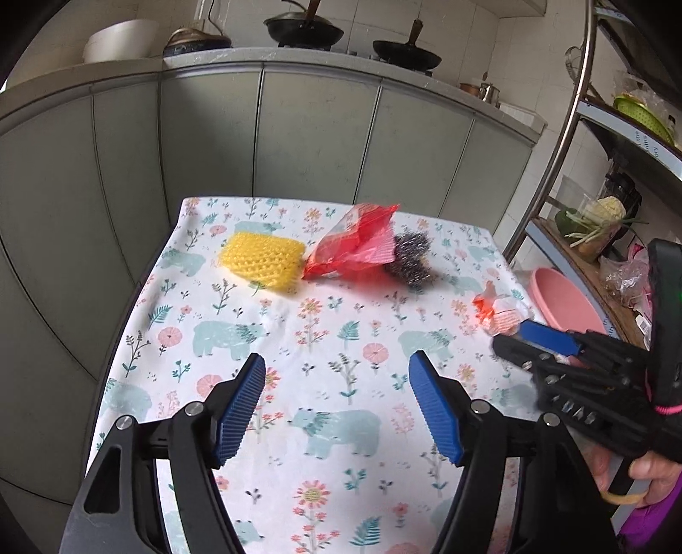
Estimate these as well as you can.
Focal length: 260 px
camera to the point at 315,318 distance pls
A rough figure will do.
0.24 meters

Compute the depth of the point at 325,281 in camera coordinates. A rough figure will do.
0.27 meters

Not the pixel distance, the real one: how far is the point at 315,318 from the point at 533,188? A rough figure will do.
1.22 meters

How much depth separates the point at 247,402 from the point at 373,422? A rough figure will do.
0.08 meters

